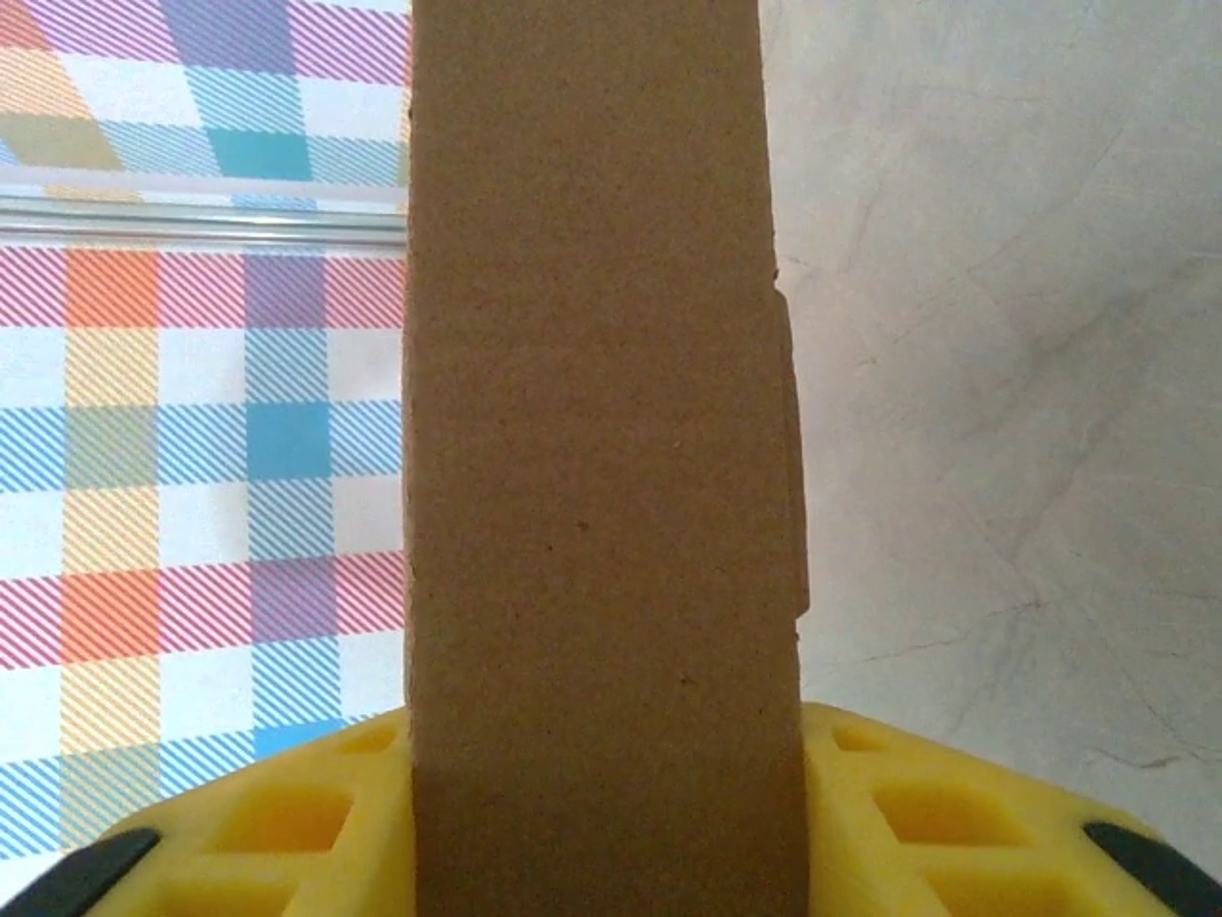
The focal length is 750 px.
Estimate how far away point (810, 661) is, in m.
0.377
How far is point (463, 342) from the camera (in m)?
0.080
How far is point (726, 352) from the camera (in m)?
0.083
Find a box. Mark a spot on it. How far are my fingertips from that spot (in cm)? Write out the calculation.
Where the fingertips would meet: at (614, 744), depth ≈ 9.3 cm
Box: at (602, 421), depth ≈ 8.1 cm
Ahead = object depth - fingertip depth = 8.1 - 9.3 = -1.2 cm
Right of the fingertips ≈ -0.1 cm
Down from the fingertips ≈ -3.9 cm
Straight-line distance = sqrt(ahead^2 + right^2 + down^2) = sqrt((-1.2)^2 + (-0.1)^2 + (-3.9)^2) = 4.1 cm
